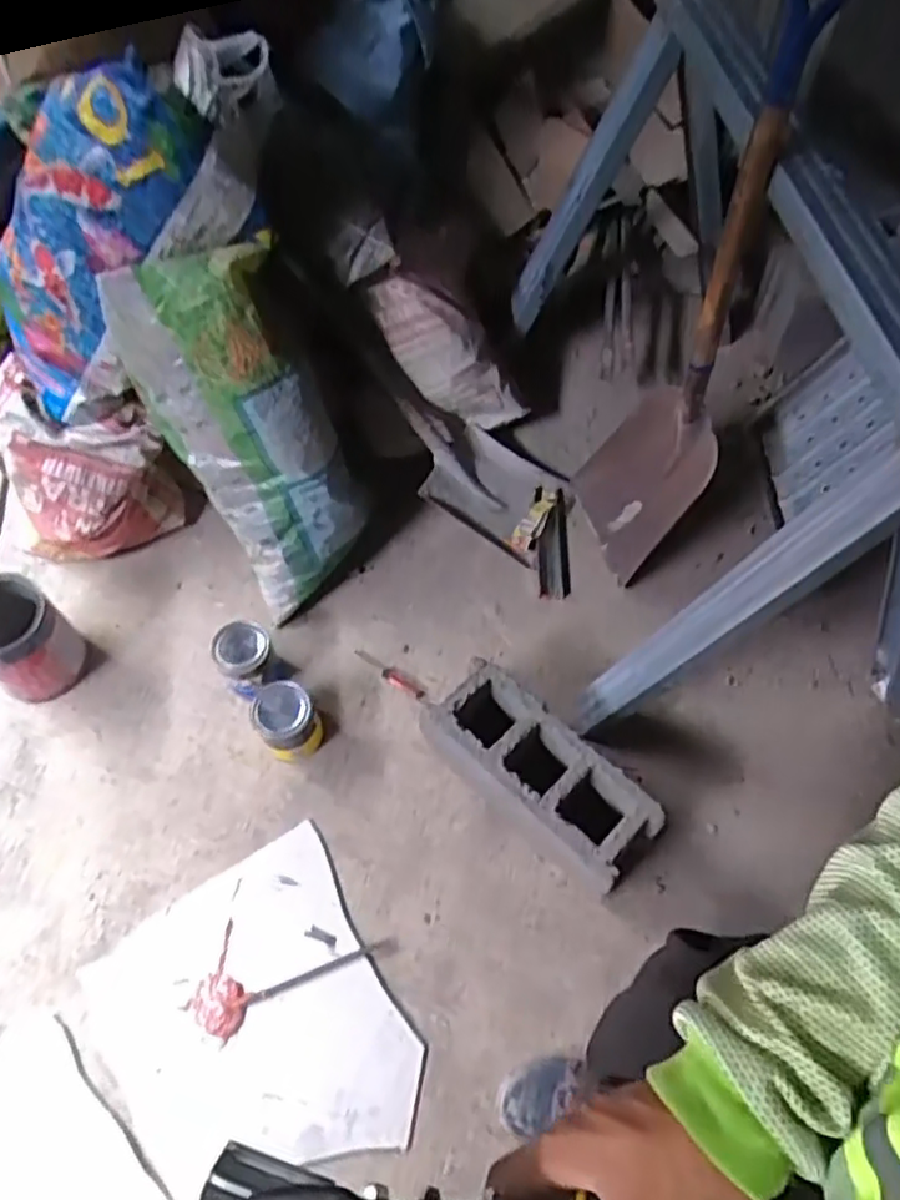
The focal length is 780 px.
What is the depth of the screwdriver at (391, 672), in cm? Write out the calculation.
Edge pixels: (355, 654), (427, 696)
Actual size across the line of sight ≈ 15.8 cm
Size in pixels = √((427 - 355)² + (696 - 654)²) = 83 px
Distance from the camera = focal length × actual size / size in pixels = 780 × 15.8 / 83 = 148.5 cm
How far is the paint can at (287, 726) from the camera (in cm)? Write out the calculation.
Edge pixels: (268, 683), (305, 758)
Actual size across the line of sight ≈ 14.8 cm
Size in pixels = √((305 - 268)² + (758 - 683)²) = 84 px
Distance from the camera = focal length × actual size / size in pixels = 780 × 14.8 / 84 = 137.4 cm
